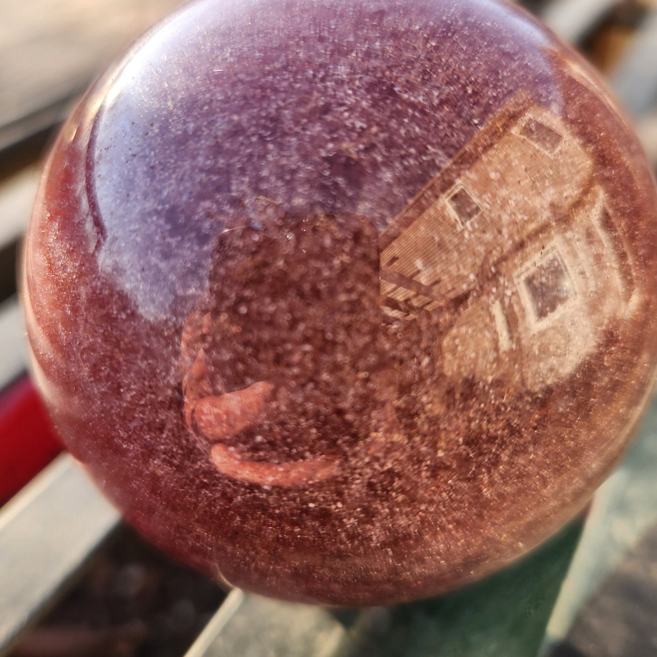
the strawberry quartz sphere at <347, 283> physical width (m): 0.06
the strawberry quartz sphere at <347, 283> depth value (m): 0.11
